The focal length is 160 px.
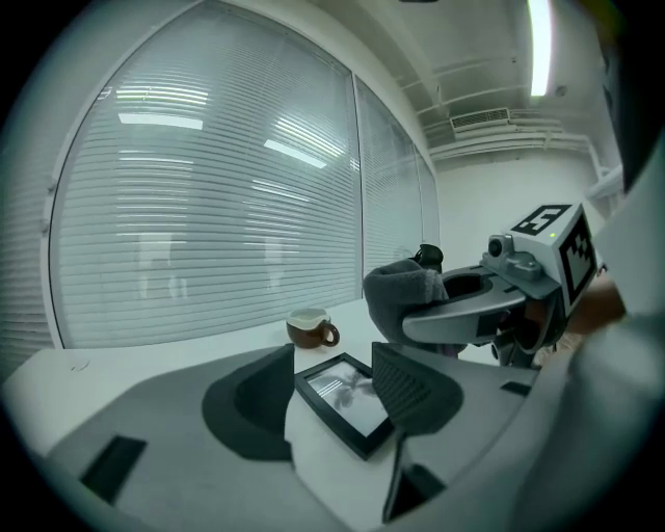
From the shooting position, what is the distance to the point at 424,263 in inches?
42.53

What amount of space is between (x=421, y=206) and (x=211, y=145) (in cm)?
166.7

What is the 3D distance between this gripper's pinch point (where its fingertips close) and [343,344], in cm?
26.7

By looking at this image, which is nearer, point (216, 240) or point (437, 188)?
point (216, 240)

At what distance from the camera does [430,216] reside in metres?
1.620

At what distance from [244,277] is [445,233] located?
8.264 ft

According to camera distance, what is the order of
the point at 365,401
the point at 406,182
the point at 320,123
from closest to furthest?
the point at 365,401, the point at 320,123, the point at 406,182

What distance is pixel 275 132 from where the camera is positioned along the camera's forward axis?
0.416 m

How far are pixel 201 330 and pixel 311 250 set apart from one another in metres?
0.419

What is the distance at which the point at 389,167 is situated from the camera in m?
0.920

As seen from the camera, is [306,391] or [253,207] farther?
[253,207]

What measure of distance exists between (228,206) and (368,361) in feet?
1.625

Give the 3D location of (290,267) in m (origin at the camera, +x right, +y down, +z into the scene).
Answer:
(-0.129, 0.009, 0.503)

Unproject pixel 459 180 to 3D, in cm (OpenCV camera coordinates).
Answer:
(193.6, -126.4, 175.7)

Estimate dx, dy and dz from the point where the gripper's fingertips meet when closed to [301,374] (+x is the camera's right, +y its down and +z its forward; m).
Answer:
(-0.051, 0.118, 0.103)

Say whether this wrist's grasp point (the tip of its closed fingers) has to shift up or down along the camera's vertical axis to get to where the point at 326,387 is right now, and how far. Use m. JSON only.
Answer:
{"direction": "down", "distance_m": 0.125}

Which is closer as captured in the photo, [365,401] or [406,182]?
[365,401]

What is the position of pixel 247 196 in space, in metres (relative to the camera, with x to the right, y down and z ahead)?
(-0.231, -0.192, 0.391)

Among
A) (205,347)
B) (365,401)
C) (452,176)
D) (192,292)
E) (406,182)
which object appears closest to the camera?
(365,401)

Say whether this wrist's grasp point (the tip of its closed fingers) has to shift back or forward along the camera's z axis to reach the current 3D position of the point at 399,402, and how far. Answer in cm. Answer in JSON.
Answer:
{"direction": "back", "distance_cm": 5.2}

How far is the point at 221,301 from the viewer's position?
14.20 inches

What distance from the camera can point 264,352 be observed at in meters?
0.073

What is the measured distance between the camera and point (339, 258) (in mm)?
654

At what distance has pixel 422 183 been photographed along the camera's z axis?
4.715 feet

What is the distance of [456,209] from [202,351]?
2818 millimetres

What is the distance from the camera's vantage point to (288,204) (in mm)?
480

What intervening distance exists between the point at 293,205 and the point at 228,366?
0.508 metres
